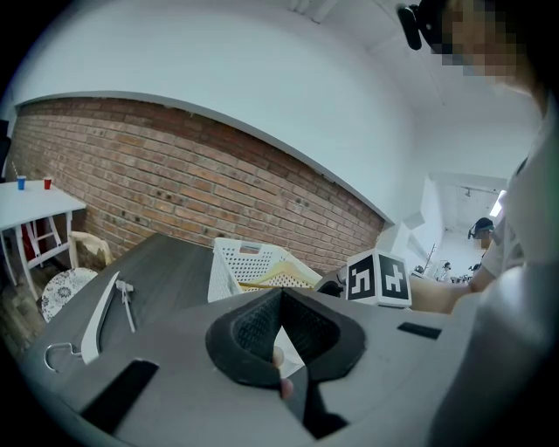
Which is more close to camera, the spot at x=350, y=132 or the spot at x=372, y=162?
Answer:
spot at x=350, y=132
How far apart, point to point, are the spot at x=313, y=188 and the spot at x=327, y=189, in centimetres? Round it.
Answer:
13
Please tell me the depth of the spot at x=224, y=218 as seen from the camera. Use centimetres. Round it.
Answer:
71
Depth-wise, which is further back, the spot at x=293, y=257 or the spot at x=259, y=233?
Answer:
spot at x=259, y=233
Checking: how far is the spot at x=327, y=189 from my camera right now, in centimetres? Round it.
Answer:
91
Give the depth of the spot at x=313, y=188 relative to the camera. Use centimetres. Round it.
Answer:
87
Could you work out the distance between the spot at x=293, y=257 and the spot at x=350, y=132, in centimetres? Round it.
Answer:
88
